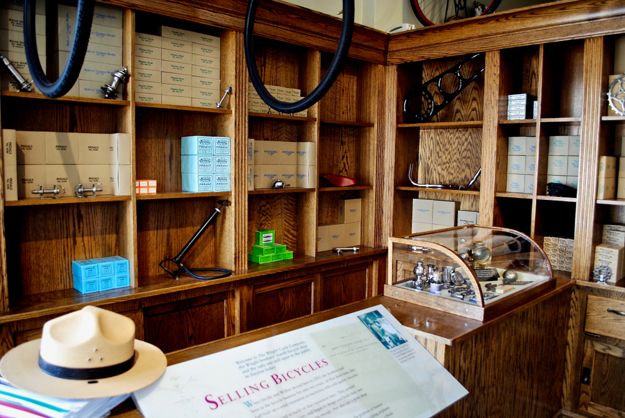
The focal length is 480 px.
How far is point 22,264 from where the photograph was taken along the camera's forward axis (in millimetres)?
2502

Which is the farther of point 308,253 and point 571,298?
point 308,253

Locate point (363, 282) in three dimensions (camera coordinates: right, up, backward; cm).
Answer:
(41, -59, -387)

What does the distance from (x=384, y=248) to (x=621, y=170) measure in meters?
1.73

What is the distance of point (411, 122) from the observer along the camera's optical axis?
392 cm

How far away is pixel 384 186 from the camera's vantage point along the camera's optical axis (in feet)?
13.0

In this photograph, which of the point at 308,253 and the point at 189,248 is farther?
the point at 308,253

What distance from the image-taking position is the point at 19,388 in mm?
1217

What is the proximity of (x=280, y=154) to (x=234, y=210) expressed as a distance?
1.95 feet

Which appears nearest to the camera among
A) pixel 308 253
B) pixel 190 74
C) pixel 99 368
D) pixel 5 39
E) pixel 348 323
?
pixel 99 368

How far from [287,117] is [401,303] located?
5.25 feet

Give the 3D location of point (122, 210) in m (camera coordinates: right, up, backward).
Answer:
(-1.08, -0.01, -2.73)

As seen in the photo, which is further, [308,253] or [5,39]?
[308,253]

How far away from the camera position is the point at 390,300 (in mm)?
2213

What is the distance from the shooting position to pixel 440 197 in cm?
409

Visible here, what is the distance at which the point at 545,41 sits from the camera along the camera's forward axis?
3045mm

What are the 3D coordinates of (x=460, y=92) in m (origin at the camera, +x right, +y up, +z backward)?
(1.16, 0.91, -3.76)

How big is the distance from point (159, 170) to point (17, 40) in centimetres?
99

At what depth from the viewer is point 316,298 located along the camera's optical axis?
349 cm

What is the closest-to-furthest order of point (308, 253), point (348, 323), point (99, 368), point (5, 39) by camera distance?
point (99, 368), point (348, 323), point (5, 39), point (308, 253)

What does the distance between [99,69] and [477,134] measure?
9.06 ft

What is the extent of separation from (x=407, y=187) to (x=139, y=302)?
7.40ft

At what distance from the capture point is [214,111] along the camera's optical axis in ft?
9.46
